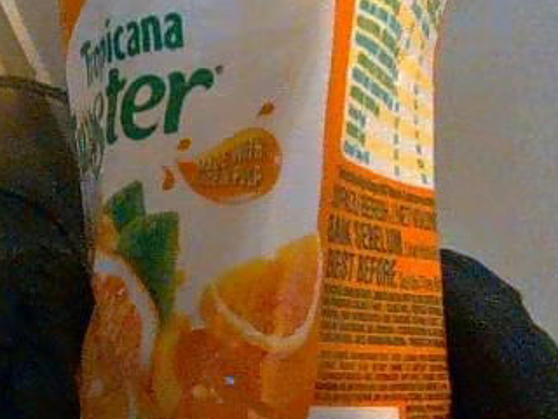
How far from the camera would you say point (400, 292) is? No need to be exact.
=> 72 millimeters
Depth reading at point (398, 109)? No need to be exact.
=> 76 millimeters
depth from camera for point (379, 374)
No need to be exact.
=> 69 millimeters
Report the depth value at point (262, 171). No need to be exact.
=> 67 millimeters
